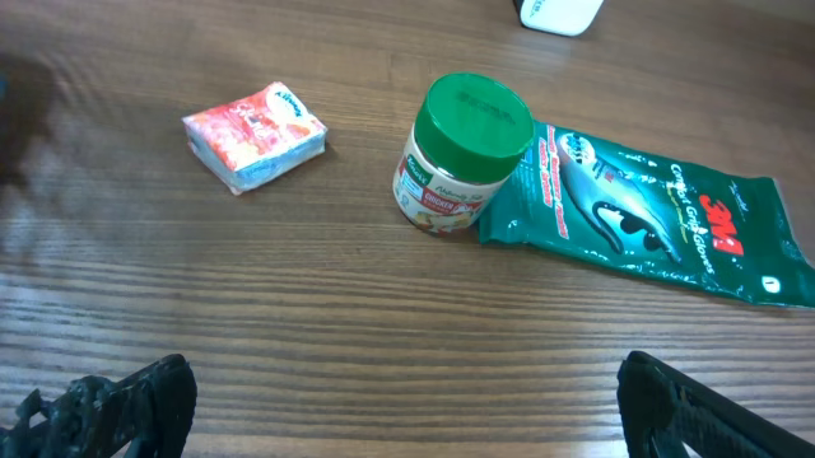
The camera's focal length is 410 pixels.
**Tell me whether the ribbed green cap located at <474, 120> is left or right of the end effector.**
Right.

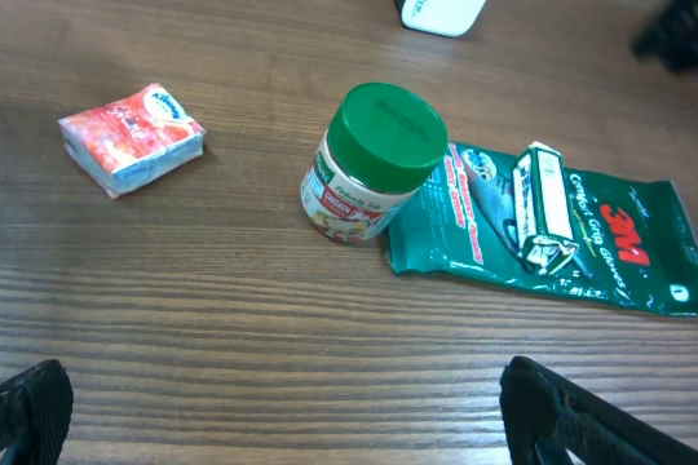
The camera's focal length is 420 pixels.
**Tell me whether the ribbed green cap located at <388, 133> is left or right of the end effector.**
Right.

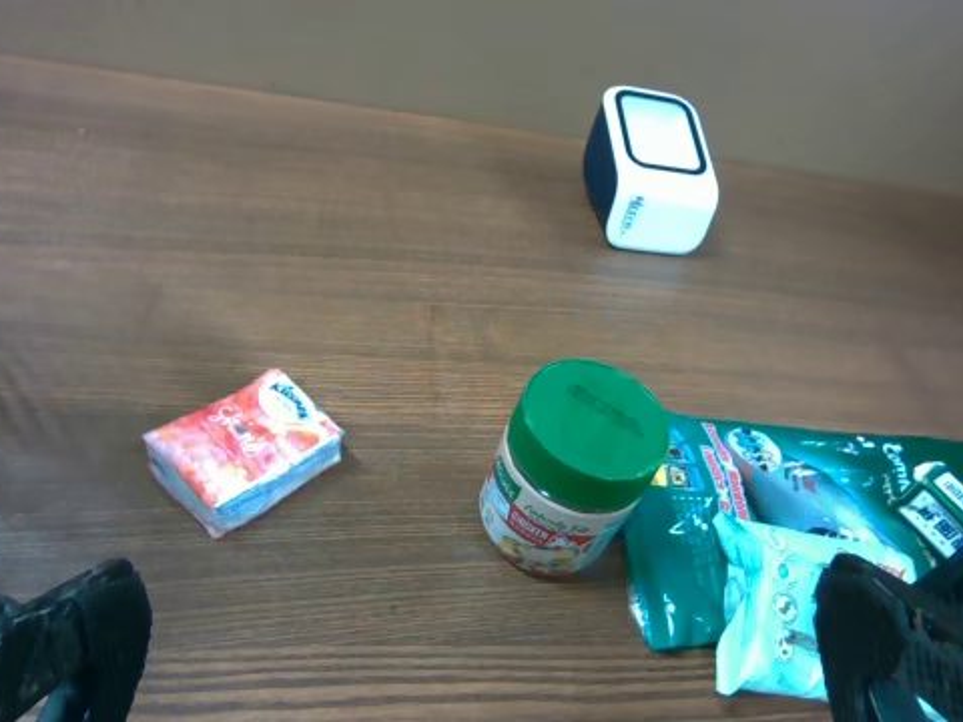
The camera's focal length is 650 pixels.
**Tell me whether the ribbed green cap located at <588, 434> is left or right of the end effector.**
Right.

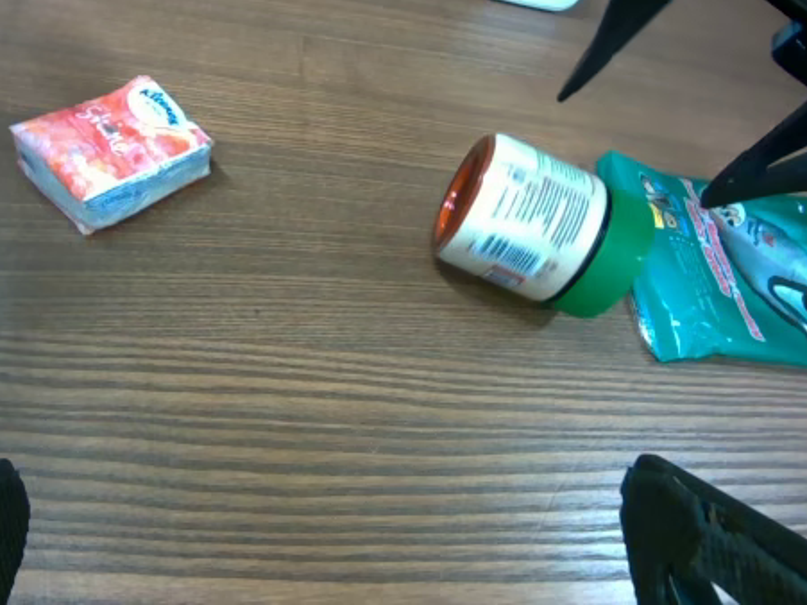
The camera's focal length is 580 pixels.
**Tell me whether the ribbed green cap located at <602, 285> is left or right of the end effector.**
Right.

